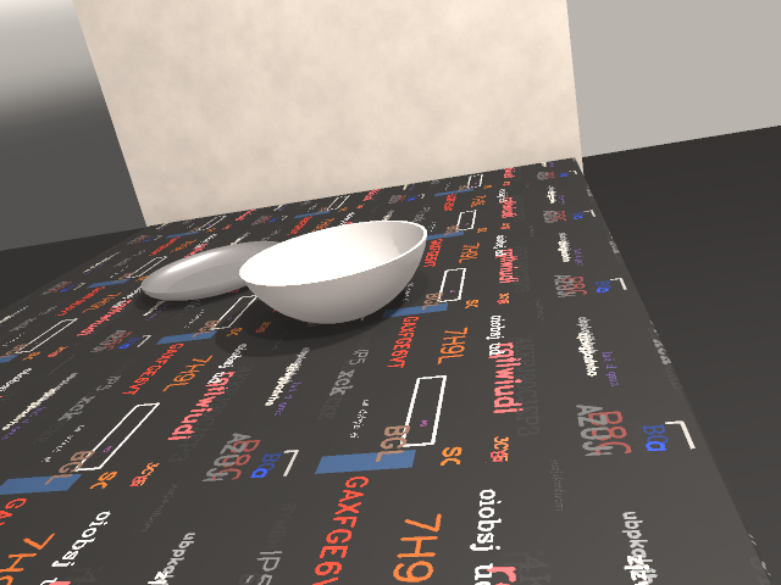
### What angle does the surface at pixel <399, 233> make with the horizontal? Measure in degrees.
67°

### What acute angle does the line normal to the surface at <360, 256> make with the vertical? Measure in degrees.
52°

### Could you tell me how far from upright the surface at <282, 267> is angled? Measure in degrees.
30°

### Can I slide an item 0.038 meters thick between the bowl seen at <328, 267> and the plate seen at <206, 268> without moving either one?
Yes

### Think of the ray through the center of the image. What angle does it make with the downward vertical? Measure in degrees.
70°

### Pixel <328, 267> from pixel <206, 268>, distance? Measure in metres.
0.225 meters

